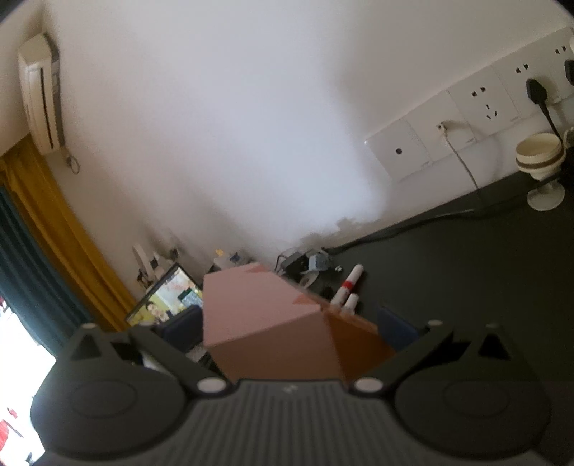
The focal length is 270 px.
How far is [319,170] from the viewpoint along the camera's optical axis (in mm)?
502

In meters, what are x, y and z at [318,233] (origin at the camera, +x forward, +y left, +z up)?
(0.622, -0.071, 0.027)

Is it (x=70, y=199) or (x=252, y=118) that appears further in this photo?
(x=70, y=199)

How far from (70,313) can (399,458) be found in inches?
62.99

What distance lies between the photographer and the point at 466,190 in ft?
1.165

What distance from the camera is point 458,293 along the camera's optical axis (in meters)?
0.246

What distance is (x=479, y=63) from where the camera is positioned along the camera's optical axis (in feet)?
0.724

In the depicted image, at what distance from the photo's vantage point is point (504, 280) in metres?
0.202

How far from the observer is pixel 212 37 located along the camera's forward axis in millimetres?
381

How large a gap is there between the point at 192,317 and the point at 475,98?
409 mm

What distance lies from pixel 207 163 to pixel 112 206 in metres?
0.923

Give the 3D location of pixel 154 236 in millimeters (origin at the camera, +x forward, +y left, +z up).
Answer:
(1174, 651, 43)

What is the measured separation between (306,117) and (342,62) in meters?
0.125

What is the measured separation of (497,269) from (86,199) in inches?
69.90

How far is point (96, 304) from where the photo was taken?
47.30 inches

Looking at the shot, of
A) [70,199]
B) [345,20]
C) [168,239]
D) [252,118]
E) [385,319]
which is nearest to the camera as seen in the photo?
[385,319]

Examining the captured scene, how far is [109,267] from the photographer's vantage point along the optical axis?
1358 mm

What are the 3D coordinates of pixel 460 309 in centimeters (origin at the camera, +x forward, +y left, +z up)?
(23.0, -18.0, -6.7)

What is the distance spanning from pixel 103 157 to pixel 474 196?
4.427 ft

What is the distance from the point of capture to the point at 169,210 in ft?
3.057

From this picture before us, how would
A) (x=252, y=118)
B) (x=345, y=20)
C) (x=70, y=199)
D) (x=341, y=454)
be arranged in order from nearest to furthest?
(x=341, y=454) → (x=345, y=20) → (x=252, y=118) → (x=70, y=199)

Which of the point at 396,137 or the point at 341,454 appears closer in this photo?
the point at 341,454

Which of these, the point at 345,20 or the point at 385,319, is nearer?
the point at 385,319
